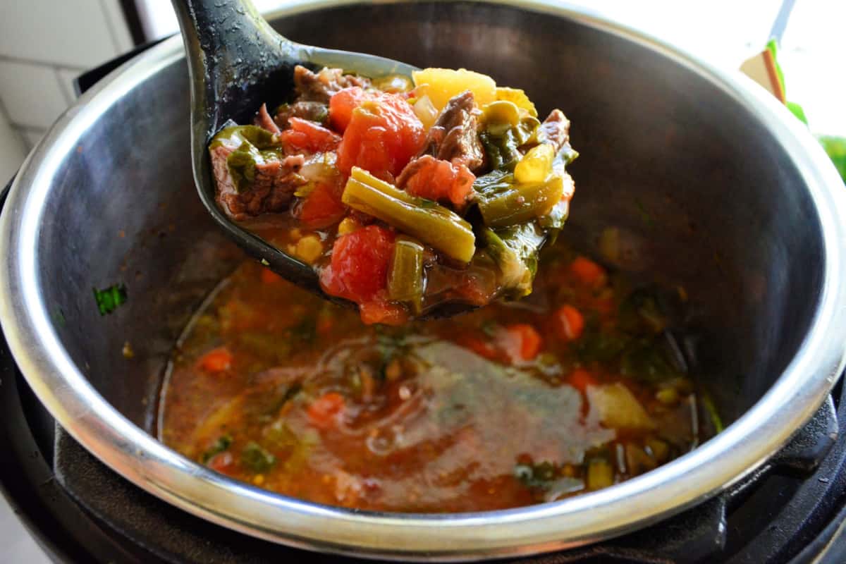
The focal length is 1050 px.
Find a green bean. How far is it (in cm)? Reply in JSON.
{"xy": [410, 216], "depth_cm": 26.2}
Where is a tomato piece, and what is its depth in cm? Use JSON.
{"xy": [381, 137], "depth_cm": 27.4}
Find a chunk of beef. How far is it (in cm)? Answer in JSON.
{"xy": [261, 186], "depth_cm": 28.1}
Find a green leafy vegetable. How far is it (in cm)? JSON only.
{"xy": [515, 255], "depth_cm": 26.6}
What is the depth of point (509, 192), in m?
0.271
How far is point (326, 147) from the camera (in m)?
0.290
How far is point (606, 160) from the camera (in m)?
0.378
